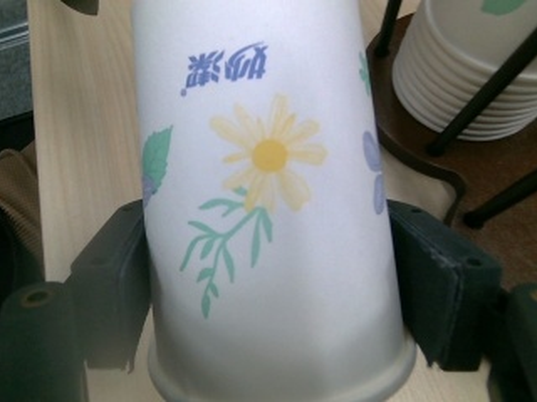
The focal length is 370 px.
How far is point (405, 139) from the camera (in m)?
0.180
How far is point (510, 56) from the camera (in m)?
0.118
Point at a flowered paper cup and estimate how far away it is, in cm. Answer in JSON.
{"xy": [277, 322], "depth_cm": 5.5}
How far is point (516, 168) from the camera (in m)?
0.170
